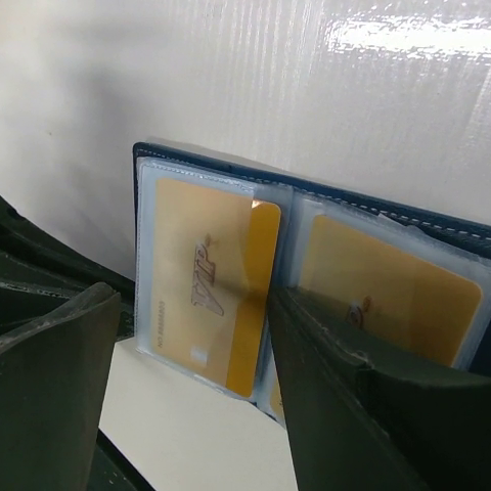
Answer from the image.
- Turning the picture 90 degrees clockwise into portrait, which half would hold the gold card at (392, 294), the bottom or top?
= bottom
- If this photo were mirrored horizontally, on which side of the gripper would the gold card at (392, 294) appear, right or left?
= left
